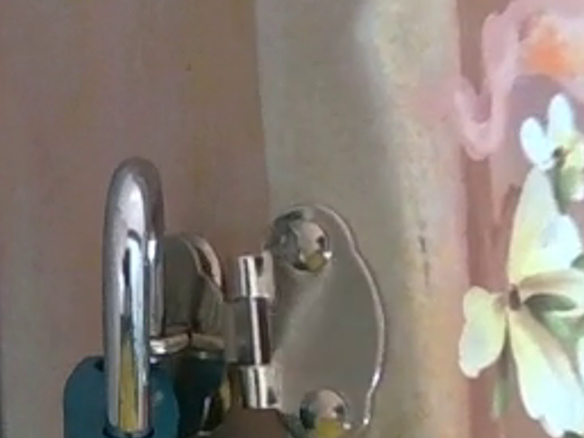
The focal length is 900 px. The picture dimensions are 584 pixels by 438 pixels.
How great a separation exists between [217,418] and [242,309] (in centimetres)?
1.2

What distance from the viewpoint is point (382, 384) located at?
90 mm

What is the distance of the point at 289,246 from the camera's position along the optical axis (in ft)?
0.305

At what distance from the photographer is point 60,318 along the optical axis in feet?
0.420

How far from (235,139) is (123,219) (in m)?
0.024

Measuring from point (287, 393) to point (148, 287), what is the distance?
2.0 centimetres

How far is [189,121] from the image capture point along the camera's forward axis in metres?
0.107

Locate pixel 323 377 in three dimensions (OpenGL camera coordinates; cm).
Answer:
(0.3, -1.6, -9.0)

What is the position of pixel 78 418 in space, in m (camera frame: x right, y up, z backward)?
(-0.020, -0.018, -0.080)

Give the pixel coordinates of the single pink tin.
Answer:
[573,150]

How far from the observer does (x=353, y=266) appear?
9.2cm

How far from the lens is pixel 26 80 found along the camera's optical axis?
0.449 feet

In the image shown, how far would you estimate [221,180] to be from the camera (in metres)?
0.102

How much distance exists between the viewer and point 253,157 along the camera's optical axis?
99 millimetres
